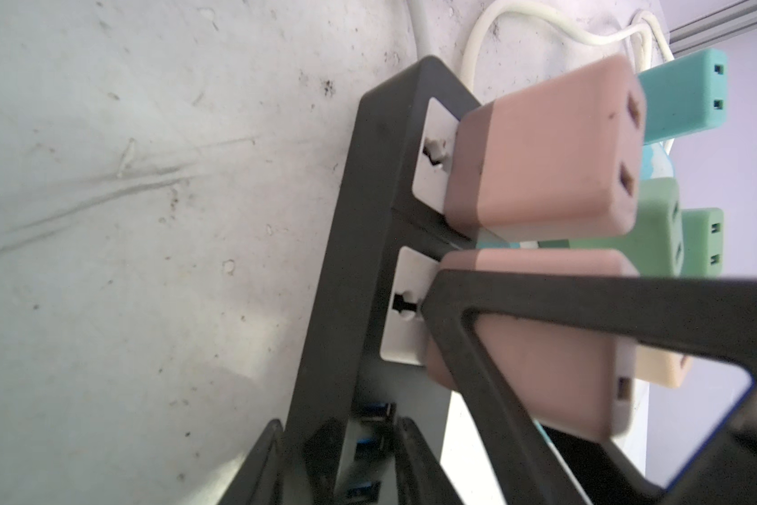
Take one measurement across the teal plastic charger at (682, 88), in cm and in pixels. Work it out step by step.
Physical size ≈ 4.1 cm
Endpoints: (675, 59), (693, 132)
Apparent size = √((693 - 675)² + (132 - 59)²) = 75 px
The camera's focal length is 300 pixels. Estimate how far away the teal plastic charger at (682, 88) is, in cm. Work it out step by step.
Distance = focal length × physical size / apparent size = 300 × 4.1 / 75 = 16.4 cm
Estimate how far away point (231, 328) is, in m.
0.098
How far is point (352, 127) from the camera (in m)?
0.122
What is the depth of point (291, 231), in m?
0.109
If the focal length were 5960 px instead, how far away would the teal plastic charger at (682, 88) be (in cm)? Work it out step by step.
Distance = focal length × physical size / apparent size = 5960 × 4.1 / 75 = 325.8 cm
